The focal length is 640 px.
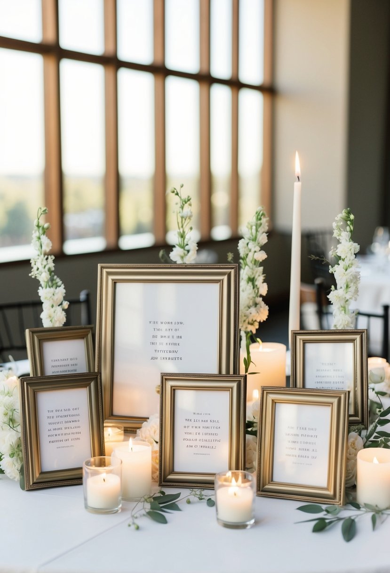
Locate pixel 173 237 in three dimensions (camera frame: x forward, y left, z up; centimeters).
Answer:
(635, 21, 49)

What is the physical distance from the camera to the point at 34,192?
5.03m

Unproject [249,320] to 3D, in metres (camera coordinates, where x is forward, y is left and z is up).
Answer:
(1.31, -0.11, -0.07)

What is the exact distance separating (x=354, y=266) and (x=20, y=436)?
72 centimetres

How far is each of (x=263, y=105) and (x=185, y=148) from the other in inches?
66.7

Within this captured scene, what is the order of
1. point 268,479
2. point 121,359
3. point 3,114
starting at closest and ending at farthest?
point 268,479, point 121,359, point 3,114

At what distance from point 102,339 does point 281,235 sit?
22.2 feet

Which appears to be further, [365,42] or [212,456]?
[365,42]

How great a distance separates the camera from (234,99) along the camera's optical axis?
7.12 metres

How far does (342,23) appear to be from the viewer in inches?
280

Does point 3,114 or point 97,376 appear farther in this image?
point 3,114

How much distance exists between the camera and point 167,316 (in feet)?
4.31

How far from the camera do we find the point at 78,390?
1.19m

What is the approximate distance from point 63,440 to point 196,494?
0.85 ft

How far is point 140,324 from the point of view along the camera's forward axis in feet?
4.36

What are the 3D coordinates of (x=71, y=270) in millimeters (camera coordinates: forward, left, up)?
(5184, 999, 131)

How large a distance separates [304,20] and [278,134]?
1.31 metres

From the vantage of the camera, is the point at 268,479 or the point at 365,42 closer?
the point at 268,479

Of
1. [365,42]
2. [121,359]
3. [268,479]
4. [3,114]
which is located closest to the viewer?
[268,479]

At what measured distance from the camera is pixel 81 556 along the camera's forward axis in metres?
0.91

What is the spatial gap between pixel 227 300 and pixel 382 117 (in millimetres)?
7325

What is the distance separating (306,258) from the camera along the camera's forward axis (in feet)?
24.2

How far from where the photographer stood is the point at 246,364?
4.39 ft
